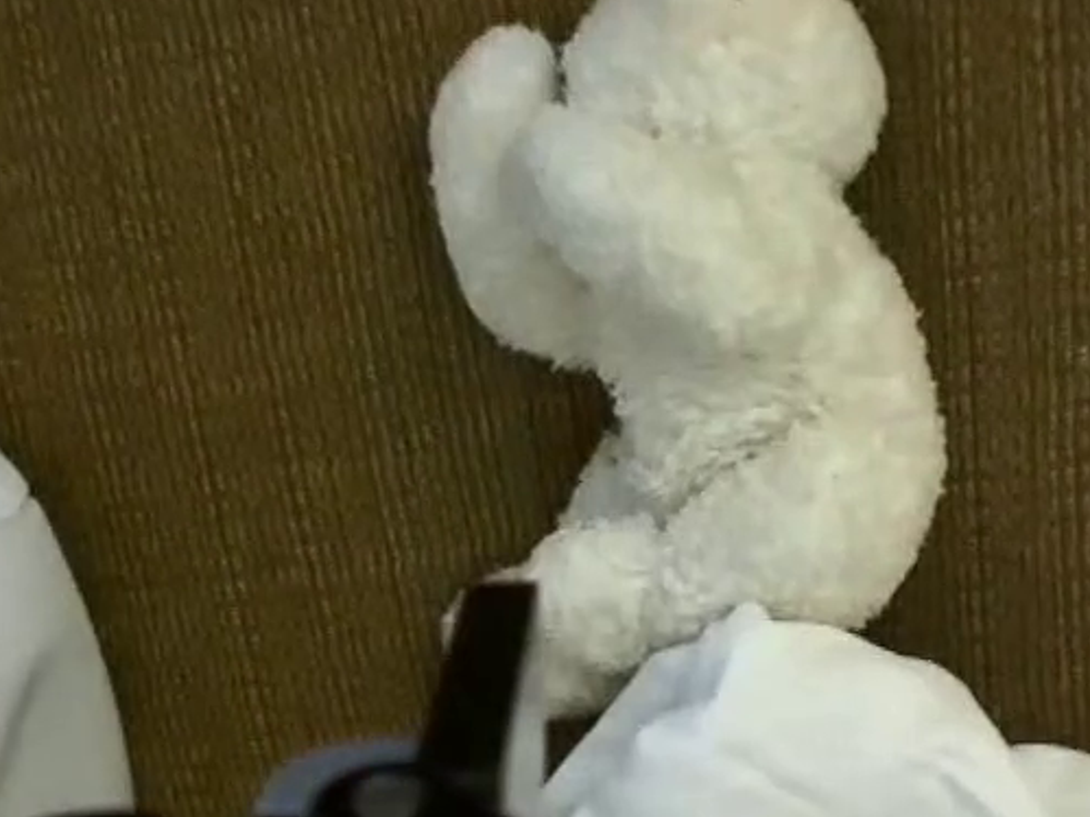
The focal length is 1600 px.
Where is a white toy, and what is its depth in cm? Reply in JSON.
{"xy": [673, 265], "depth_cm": 31.3}
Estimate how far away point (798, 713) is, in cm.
33.6
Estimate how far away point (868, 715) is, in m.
0.339
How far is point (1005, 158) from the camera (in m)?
0.364
